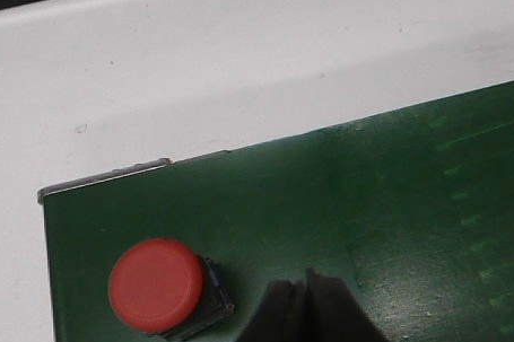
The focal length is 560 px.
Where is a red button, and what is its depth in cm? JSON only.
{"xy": [157, 279], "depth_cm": 24.8}
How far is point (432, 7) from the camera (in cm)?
41.9
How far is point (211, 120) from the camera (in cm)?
40.3
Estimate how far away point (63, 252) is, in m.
0.310
